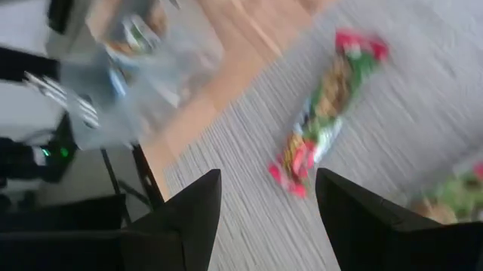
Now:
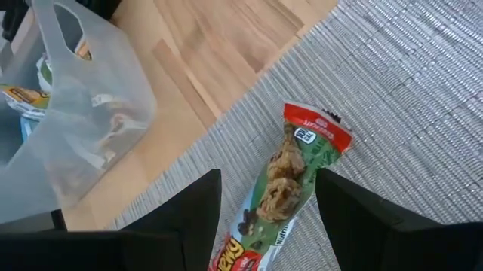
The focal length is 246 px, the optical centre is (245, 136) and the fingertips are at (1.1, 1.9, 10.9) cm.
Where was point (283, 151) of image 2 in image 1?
[335, 67]
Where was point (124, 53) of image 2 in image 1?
[194, 10]
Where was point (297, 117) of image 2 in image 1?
[347, 42]
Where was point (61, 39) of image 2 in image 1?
out of view
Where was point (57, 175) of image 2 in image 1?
[146, 115]
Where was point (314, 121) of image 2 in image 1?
[359, 43]
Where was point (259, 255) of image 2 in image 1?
[315, 146]
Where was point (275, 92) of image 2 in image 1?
[327, 28]
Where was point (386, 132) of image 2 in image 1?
[415, 46]
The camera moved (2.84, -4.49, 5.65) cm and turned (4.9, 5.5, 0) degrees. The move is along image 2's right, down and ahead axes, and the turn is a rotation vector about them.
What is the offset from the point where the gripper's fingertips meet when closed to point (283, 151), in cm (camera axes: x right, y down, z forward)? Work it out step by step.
Same point in image 1: (335, 67)
Lens distortion: small
Without the rotation = (335, 67) rotated by (-4.9, -5.5, 0) degrees = (308, 91)
Disparity in y = 91 − 151 = -60 px
Pixels from centre = 91 − 136 = -45 px
Depth = (focal length × move down − pixels from centre × move ahead) / disparity = (246 × (-4.49) − (-45) × 5.65) / (-60) = (-1104.54 − (-254.25)) / (-60) = -850.29 / (-60) = 14.2 cm
Right of the camera = (x − centre x) × depth / focal length = (283 − 245) × 14.2 / 246 = 2.2 cm
Down from the camera = (y − centre y) × depth / focal length = (151 − 136) × 14.2 / 246 = 0.9 cm
From the fingertips = (right, down, depth) − fingertips = (2.2, 0.9, 14.2) − (1.1, 1.9, 10.9) = (1.1, -1.0, 3.3) cm
Is that point where the fingertips would close? no
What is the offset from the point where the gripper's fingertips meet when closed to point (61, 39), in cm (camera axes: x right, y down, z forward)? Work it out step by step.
Same point in image 1: out of view, so can't triangulate
Depth by eye ≈ 16.2 cm
Right of the camera ≈ -12.3 cm
Down from the camera ≈ -6.5 cm
From the fingertips = (right, down, depth) − fingertips = (-12.3, -6.5, 16.2) − (1.1, 1.9, 10.9) = (-13.4, -8.4, 5.3) cm
Is that point where the fingertips would close? no
